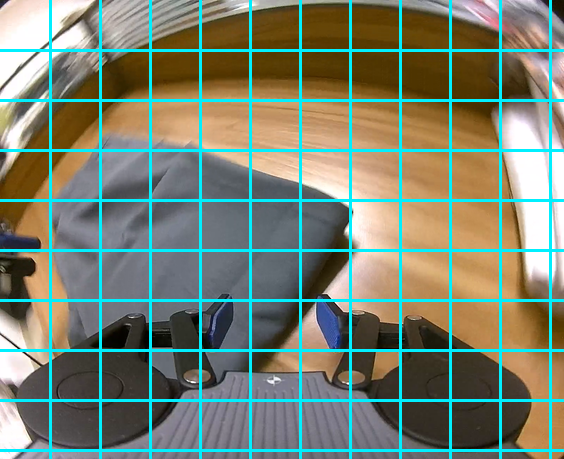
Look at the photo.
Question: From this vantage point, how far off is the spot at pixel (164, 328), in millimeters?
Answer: I'd say 85 millimeters.

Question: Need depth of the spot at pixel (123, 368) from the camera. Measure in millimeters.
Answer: About 53 millimeters from the camera.

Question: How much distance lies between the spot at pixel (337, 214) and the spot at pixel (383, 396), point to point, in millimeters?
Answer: Roughly 173 millimeters in a straight line.

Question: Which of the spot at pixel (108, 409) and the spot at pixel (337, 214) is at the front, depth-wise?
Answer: The spot at pixel (108, 409), by the look of it.

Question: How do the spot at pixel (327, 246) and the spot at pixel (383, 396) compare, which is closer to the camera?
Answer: The spot at pixel (383, 396) is closer.

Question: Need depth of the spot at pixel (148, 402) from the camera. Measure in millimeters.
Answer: I'd say 43 millimeters.

